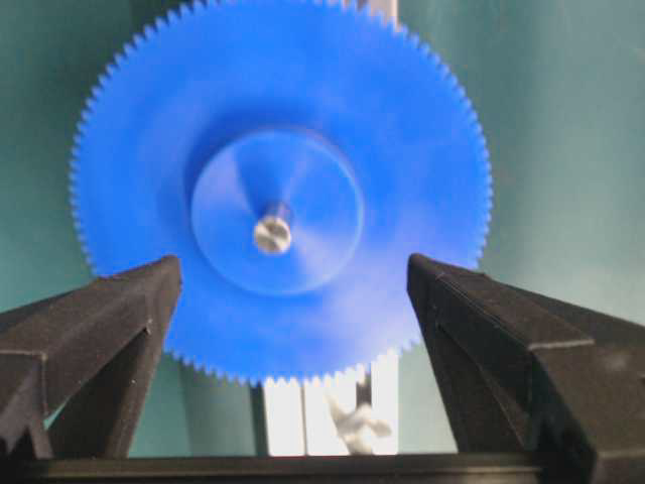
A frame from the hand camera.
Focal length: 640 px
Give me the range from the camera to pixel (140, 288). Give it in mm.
139 millimetres
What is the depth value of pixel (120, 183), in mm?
223 millimetres
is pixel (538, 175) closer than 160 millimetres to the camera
Nope
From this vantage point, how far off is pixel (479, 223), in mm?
231 millimetres
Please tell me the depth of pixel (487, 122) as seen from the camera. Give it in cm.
27.3 centimetres
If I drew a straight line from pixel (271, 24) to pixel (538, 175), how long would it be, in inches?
5.6 inches
